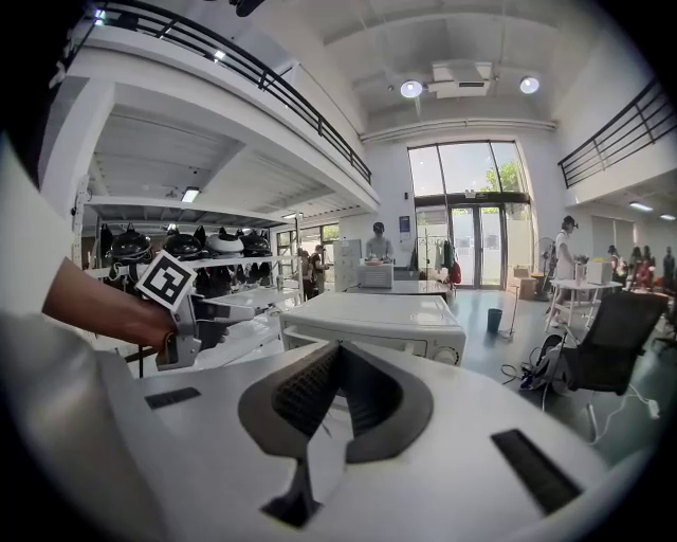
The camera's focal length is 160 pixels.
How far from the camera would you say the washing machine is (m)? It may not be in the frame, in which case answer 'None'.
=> 0.34 metres
